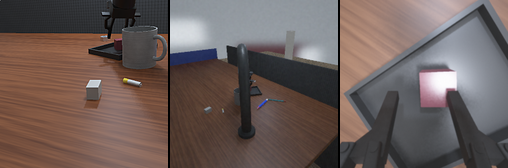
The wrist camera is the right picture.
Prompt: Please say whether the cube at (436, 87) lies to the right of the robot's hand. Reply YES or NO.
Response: YES

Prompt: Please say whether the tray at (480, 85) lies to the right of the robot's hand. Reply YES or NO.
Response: YES

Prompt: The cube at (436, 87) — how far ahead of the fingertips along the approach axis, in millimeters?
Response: Looks like 7 mm.

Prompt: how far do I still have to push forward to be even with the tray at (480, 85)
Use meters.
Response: The tray at (480, 85): 0.029 m.

